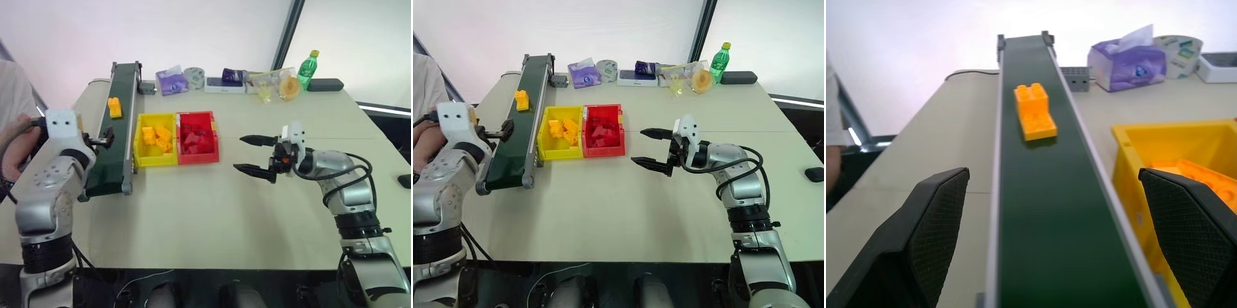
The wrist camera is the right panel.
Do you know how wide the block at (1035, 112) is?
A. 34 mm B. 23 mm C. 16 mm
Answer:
A
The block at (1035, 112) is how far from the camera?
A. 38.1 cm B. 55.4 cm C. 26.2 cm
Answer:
C
